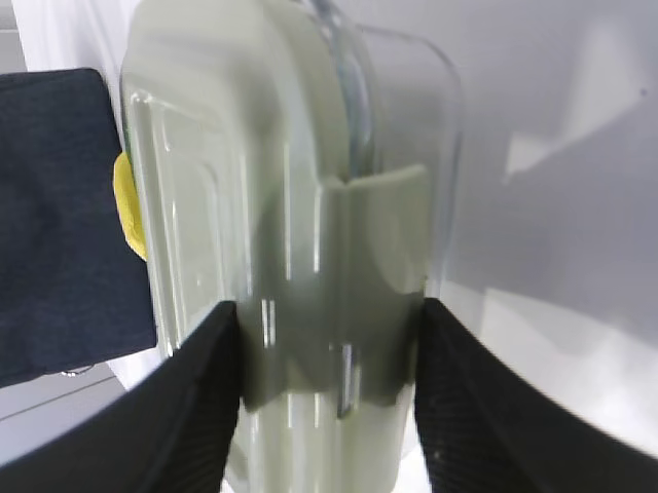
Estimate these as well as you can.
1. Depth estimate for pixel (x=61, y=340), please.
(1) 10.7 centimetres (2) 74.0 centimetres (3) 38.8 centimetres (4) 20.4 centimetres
(3) 38.8 centimetres
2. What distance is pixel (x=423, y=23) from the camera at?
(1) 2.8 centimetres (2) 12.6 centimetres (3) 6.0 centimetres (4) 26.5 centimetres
(2) 12.6 centimetres
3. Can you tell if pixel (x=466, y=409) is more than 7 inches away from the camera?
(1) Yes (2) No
(2) No
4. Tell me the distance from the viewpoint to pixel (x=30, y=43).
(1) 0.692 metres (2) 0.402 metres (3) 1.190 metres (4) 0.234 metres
(1) 0.692 metres
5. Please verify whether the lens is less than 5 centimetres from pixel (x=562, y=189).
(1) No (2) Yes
(1) No
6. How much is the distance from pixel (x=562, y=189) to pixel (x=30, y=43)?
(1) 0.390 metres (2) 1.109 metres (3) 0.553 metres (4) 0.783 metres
(4) 0.783 metres
